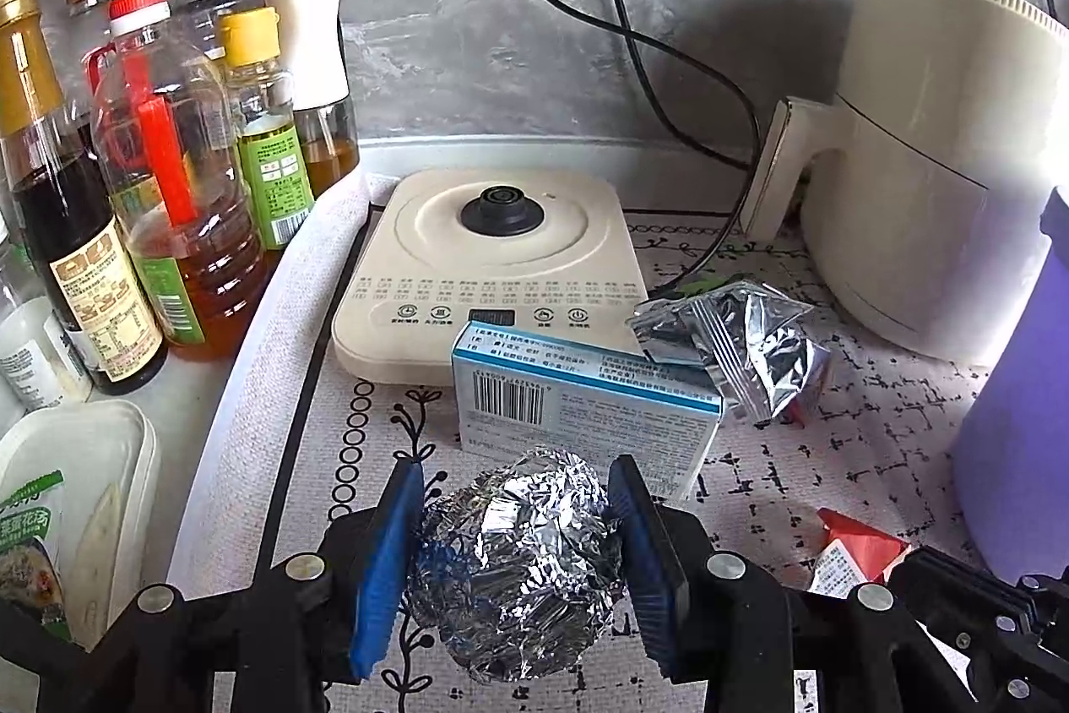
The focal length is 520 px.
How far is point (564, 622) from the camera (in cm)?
8.7
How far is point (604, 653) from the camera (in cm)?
16.7
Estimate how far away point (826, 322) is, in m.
0.31
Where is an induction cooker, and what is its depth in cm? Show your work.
Position in the image: (496, 255)
Edge pixels: (358, 276), (641, 276)
Span in pixels = 641 - 358 = 283 px
Actual span ≈ 16.7 cm
Distance from the camera = focal length × actual span / span in pixels = 520 × 16.7 / 283 = 30.7 cm
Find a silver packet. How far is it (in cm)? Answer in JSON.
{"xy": [741, 340], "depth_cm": 17.1}
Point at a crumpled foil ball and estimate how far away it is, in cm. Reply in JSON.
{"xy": [522, 559], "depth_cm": 8.4}
